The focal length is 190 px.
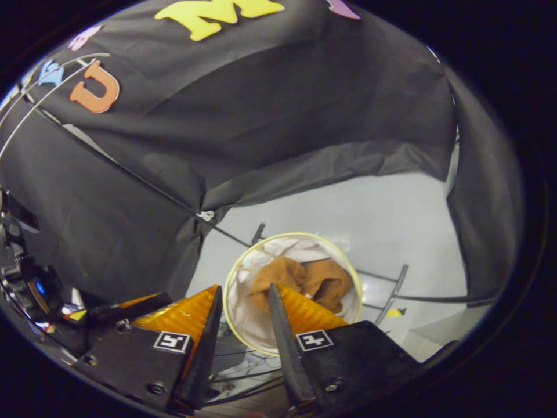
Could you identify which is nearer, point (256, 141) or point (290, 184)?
point (256, 141)

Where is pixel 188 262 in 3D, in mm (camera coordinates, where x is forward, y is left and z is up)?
(1153, 621, -432)

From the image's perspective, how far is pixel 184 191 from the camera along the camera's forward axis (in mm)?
812

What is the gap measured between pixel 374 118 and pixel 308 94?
312 millimetres

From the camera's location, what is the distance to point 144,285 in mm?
869

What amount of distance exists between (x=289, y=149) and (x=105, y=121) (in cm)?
80.5

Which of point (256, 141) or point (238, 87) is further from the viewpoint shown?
point (256, 141)

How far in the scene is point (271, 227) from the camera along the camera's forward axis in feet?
2.864

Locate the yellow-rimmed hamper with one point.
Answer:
[329, 247]

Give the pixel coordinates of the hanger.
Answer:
(28, 110)

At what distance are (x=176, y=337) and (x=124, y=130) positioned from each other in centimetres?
81.6

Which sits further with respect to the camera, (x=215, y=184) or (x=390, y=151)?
(x=215, y=184)

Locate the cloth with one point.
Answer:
(302, 278)

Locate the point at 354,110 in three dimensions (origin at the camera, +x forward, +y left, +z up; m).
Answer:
(0.595, -0.325, 0.437)

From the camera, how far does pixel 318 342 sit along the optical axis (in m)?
0.068

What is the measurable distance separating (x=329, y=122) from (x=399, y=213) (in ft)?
1.590

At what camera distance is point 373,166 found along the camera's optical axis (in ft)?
2.498

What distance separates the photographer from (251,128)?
644mm

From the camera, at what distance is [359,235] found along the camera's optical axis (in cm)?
66.9

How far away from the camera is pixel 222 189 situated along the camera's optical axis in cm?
96.0
